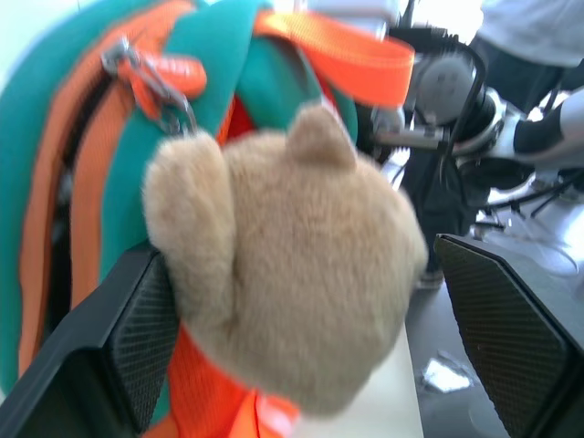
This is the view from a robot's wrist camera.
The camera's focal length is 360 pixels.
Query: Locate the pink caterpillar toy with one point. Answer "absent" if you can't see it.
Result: absent
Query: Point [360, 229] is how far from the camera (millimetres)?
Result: 84
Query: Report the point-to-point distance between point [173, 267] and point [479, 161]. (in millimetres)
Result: 347
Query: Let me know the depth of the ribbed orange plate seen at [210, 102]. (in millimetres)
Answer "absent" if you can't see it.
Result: absent
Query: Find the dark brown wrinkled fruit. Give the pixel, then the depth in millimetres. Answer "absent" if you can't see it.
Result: absent
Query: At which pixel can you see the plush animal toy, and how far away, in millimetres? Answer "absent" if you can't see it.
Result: [292, 275], 81 millimeters
